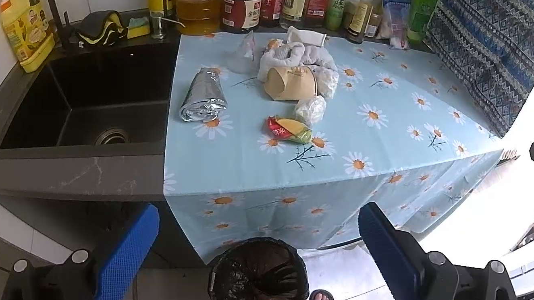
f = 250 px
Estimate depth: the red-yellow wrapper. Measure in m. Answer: 0.380
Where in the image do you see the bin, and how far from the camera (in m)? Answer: column 258, row 282, 0.655 m
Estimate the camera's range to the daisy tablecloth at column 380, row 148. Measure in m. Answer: 0.404
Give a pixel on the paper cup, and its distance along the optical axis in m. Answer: column 291, row 83, 0.421 m
